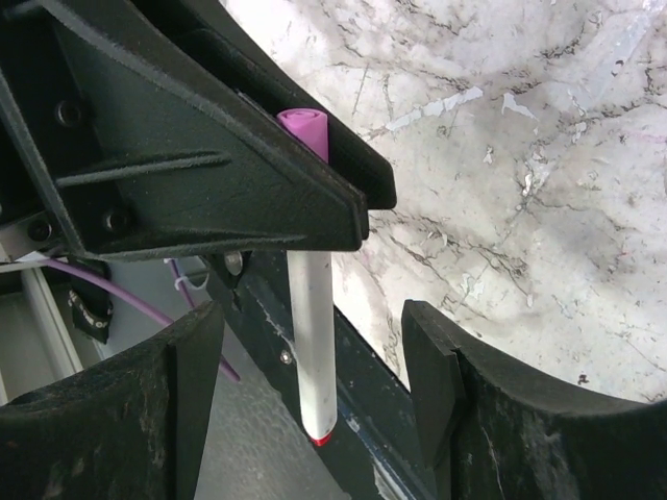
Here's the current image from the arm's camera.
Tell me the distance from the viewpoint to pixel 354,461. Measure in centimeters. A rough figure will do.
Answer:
Somewhere near 34 centimeters.
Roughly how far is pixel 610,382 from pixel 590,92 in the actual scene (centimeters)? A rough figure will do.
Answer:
13 centimeters
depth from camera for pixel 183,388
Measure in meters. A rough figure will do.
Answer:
I'd say 0.11 meters.
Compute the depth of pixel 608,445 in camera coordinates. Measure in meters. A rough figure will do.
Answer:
Roughly 0.05 meters from the viewpoint.
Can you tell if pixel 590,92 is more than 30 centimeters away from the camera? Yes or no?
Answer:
No
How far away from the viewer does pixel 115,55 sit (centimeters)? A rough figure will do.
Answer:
About 10 centimeters from the camera.
